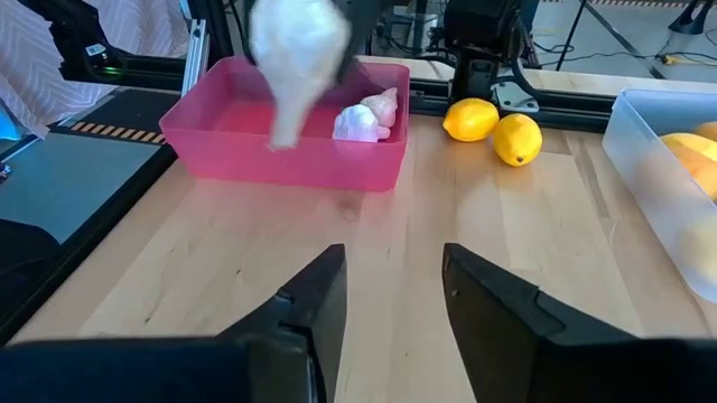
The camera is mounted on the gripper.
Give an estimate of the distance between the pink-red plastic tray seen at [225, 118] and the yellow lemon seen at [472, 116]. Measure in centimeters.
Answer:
My estimate is 32.5 centimeters.
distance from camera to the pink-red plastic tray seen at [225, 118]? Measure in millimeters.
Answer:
Maybe 500 millimeters.
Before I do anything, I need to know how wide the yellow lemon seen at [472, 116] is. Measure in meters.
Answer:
0.057 meters, roughly.
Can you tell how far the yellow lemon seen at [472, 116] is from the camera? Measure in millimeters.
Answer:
436 millimeters, roughly.
